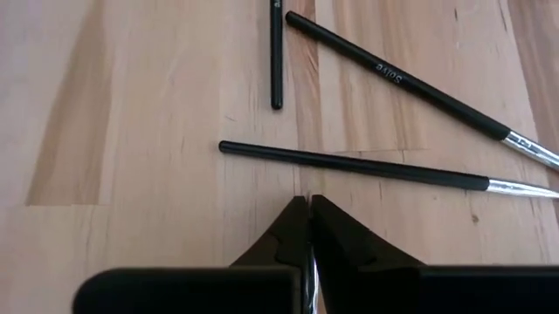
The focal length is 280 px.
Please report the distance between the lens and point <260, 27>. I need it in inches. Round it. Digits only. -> 4
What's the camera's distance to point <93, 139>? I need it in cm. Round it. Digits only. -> 10
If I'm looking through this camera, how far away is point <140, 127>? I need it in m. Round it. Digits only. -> 0.11
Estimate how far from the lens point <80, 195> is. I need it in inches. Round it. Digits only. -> 4
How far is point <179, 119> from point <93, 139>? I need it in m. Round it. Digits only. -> 0.03
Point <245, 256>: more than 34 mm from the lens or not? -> Yes.
